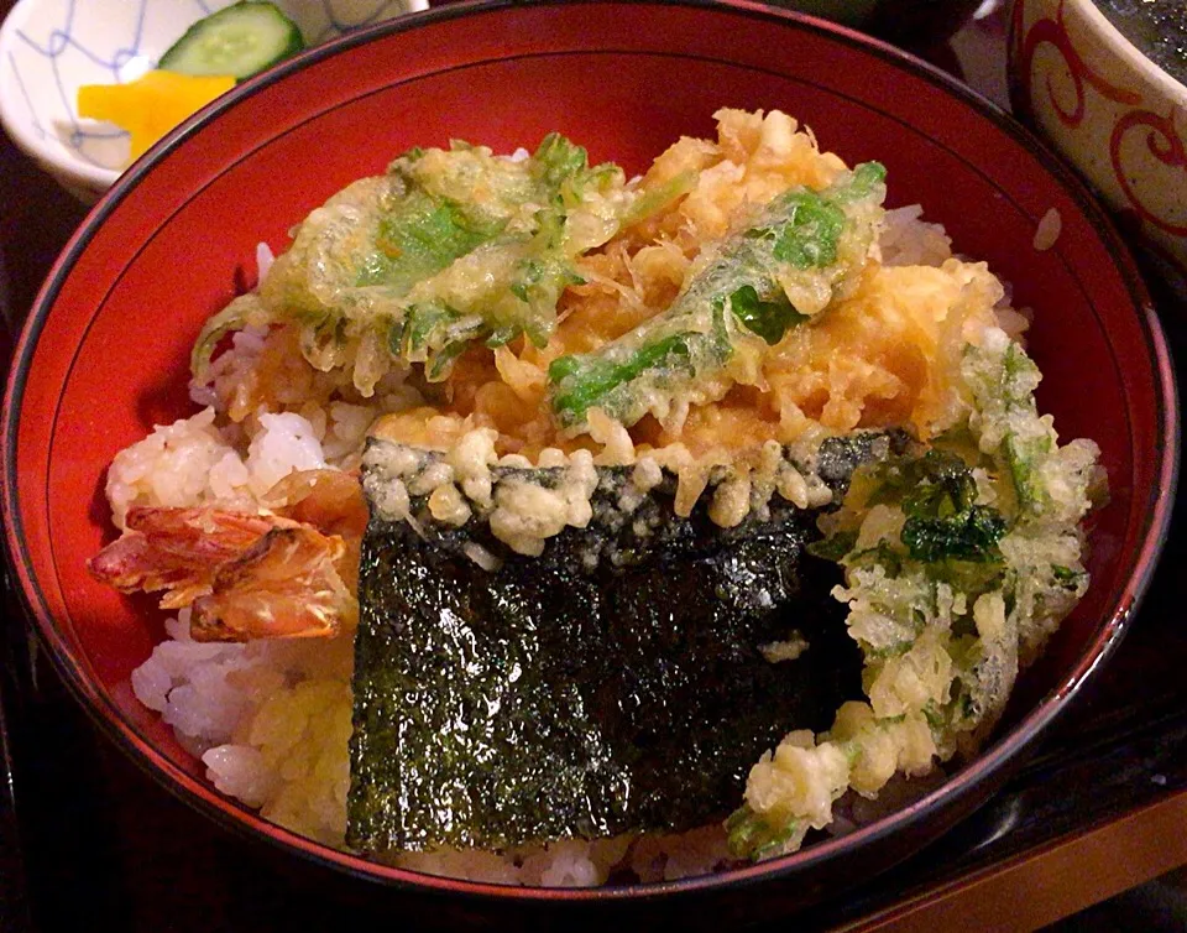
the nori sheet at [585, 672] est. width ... 6.7 cm
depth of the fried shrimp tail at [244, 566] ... 20.3 cm
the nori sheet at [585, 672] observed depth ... 21.3 cm
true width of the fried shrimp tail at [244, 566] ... 1.7 cm
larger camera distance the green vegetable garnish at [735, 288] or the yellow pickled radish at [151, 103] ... the yellow pickled radish
